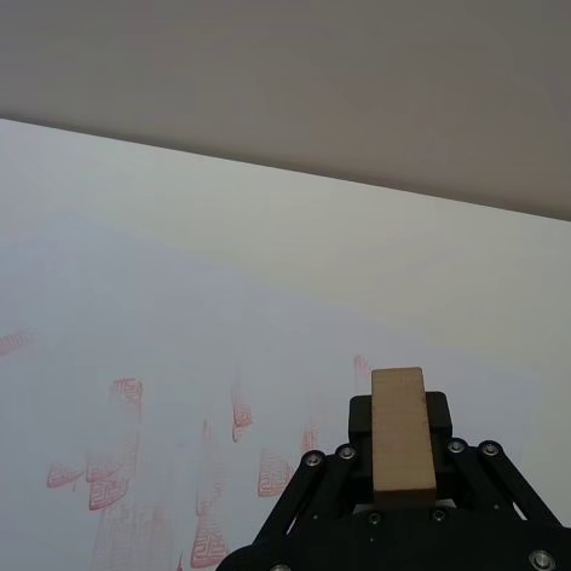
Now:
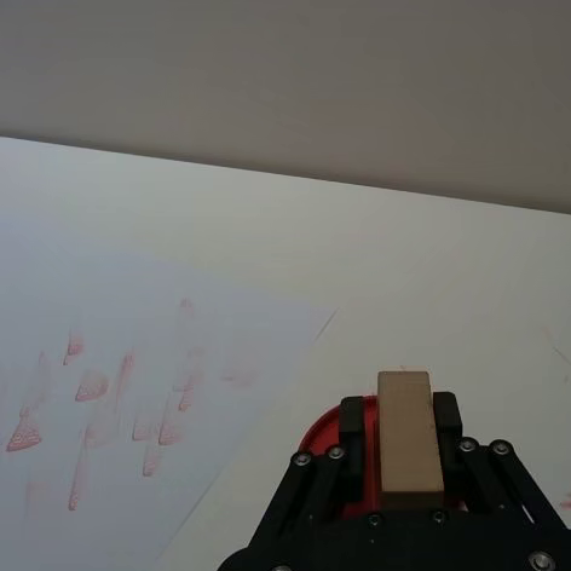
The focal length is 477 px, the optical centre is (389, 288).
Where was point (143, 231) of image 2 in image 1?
[291, 259]
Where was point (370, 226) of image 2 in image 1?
[555, 263]
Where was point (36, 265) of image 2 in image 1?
[178, 299]
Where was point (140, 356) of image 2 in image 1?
[317, 430]
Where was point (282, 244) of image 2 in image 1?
[457, 284]
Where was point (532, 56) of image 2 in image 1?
out of view
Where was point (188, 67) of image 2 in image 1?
[329, 61]
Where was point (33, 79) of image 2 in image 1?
[151, 71]
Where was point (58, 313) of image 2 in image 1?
[211, 365]
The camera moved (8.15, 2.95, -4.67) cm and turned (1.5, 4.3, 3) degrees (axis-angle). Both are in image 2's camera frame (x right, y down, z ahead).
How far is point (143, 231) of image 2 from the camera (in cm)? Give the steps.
Same point in image 1: (291, 259)
Lens distortion: small
Without the rotation = (291, 259) rotated by (-1.5, -4.3, -3) degrees = (252, 277)
Parallax in x = 252 - 143 = 109 px
Pixels from centre = 252 - 389 = -137 px
Depth = (focal length × move right - pixels from centre × move ahead) / parallax = (477 × 8.15 - (-137) × (-4.67)) / 109 = (3887.55 - 639.79) / 109 = 3247.76 / 109 = 29.8 cm
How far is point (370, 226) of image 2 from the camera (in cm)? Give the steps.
Same point in image 1: (555, 263)
Lens distortion: small
Without the rotation = (555, 263) rotated by (-1.5, -4.3, -3) degrees = (514, 268)
Parallax in x = 514 - 370 = 144 px
Pixels from centre = 514 - 389 = 125 px
Depth = (focal length × move right - pixels from centre × move ahead) / parallax = (477 × 8.15 - 125 × (-4.67)) / 144 = (3887.55 - (-583.75)) / 144 = 4471.3 / 144 = 31.1 cm
